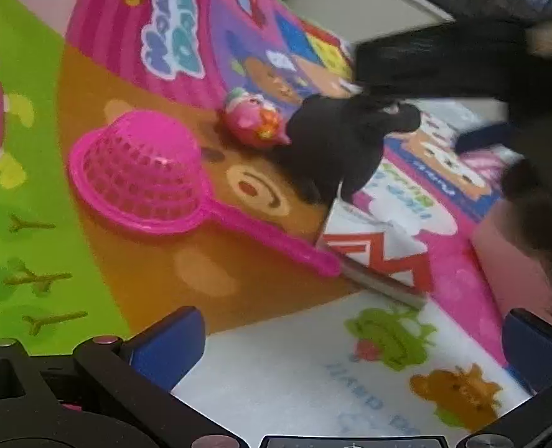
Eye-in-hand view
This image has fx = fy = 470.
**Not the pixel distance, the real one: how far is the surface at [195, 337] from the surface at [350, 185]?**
Somewhere around 225 millimetres.

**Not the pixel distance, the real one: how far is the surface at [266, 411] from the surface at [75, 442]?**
Somewhere around 124 millimetres.

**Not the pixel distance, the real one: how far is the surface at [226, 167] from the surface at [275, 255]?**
Somewhere around 84 millimetres.

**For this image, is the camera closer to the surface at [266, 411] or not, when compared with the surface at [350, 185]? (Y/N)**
Y

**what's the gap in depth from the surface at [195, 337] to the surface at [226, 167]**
Close to 187 millimetres.

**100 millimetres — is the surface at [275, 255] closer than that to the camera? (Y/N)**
N

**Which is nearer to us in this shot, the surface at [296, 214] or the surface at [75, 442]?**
It's the surface at [75, 442].

